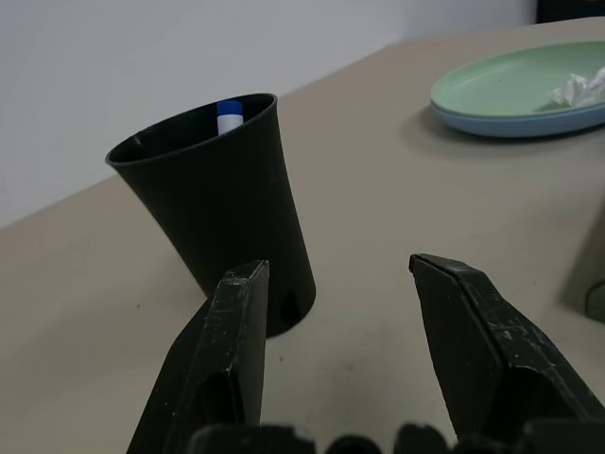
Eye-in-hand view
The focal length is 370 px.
Which of the two, the point at 183,350 or the point at 224,123, is further from the camera?
[1] the point at 183,350
[2] the point at 224,123
Answer: 2
How far away from the viewer does the point at 515,68 sit?
[1] 42.0 centimetres
[2] 29.1 centimetres
Answer: 1
If I'm looking through this camera, how far away is the point at 531,365?
[1] 6.0 centimetres
[2] 0.9 centimetres
[3] 1.7 centimetres
[4] 3.2 centimetres
Answer: 1
What is the distance between the camera and the point at 443,108?
[1] 103.6 centimetres
[2] 59.3 centimetres
[3] 181.1 centimetres
[4] 33.9 centimetres
Answer: 4
Range to the point at 213,114?
[1] 12.6 centimetres
[2] 20.2 centimetres
Answer: 2
